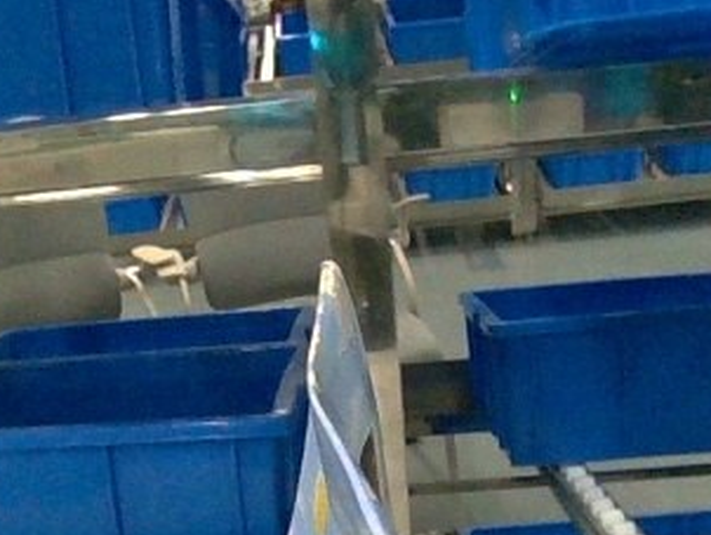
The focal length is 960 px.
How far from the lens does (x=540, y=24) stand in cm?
57.3

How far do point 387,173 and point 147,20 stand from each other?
1.204ft

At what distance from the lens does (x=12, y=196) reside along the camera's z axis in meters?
0.623

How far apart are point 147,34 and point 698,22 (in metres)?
0.475

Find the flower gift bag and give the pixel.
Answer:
(330, 423)

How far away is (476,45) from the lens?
0.750 meters

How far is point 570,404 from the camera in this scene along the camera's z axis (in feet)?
3.514

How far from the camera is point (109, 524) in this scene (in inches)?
28.05

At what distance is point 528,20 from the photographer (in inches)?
23.03

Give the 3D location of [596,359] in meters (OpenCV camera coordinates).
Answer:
(0.265, 0.103, 1.063)

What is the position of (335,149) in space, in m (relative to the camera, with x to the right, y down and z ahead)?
(-0.012, -0.068, 0.573)

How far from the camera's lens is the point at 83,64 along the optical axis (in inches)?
33.40

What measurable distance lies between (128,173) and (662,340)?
679mm

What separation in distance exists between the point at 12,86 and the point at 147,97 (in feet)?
0.394

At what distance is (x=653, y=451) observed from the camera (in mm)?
1085
